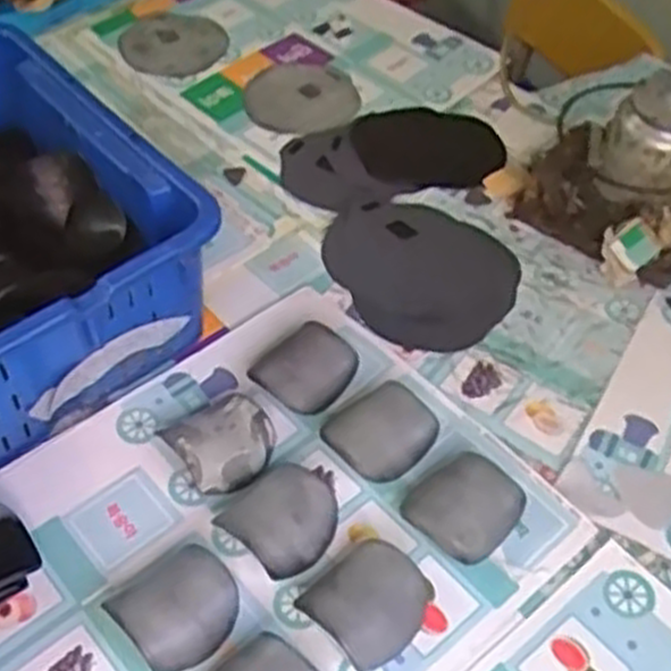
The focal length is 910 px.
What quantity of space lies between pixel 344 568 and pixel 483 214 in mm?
529

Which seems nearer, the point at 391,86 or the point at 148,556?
the point at 148,556

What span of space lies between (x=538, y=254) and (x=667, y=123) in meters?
0.20

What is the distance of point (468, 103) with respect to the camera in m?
1.26

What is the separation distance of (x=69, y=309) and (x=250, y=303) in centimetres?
30.3

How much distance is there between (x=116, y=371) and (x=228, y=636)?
0.925 feet

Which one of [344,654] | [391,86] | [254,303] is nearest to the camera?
[344,654]

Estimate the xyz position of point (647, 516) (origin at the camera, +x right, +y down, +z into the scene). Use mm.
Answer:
(281, 163, 835)

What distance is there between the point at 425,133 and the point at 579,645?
684 millimetres

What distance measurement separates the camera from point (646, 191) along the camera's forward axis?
104.0 cm

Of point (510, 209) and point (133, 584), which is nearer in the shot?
point (133, 584)

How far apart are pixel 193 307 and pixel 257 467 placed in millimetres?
172

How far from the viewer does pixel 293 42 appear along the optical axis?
4.502 feet

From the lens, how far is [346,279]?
3.417 ft

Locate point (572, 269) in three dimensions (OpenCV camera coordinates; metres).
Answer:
(0.273, -0.076, 1.064)

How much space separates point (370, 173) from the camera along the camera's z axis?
112.5 cm

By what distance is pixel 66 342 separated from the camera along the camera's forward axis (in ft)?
2.57

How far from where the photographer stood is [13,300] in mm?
893

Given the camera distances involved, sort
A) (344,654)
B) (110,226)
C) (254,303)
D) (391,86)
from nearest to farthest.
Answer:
(344,654) → (110,226) → (254,303) → (391,86)

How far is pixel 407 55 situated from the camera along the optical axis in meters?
1.33

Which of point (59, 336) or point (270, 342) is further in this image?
point (270, 342)

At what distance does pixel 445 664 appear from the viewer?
28.99 inches

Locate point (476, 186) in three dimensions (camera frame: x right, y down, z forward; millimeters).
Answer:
(174, -184, 1134)
